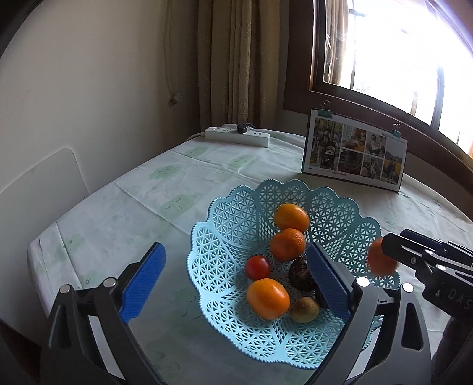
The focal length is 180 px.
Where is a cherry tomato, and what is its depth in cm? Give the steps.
Pixel: (257, 267)
Opposite edges: (244, 271), (270, 264)
Size in the image = √((270 - 244)² + (271 - 264)²) = 27 px
Physical size ≈ 2.7 cm
Distance = focal length × physical size / size in the image = 180 × 2.7 / 27 = 18.0 cm
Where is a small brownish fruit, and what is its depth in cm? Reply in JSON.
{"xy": [304, 309], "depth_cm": 12.9}
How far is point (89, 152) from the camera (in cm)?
46.0
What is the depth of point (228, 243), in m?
0.198
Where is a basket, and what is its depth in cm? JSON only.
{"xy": [224, 237], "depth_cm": 19.7}
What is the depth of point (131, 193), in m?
0.292
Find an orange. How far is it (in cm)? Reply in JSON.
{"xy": [380, 261], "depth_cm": 11.4}
